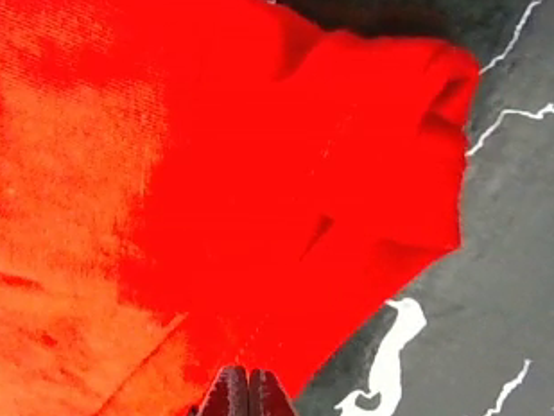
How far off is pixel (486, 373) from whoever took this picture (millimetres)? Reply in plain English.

It's about 171 millimeters away.

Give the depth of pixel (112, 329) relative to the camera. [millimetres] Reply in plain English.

The depth is 165 millimeters.

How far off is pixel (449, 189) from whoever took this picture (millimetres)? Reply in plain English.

The camera is 140 millimeters from pixel (449, 189).

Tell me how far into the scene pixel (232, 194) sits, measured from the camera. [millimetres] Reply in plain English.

I'd estimate 144 millimeters.

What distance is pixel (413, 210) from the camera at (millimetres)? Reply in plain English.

Roughly 140 millimeters.

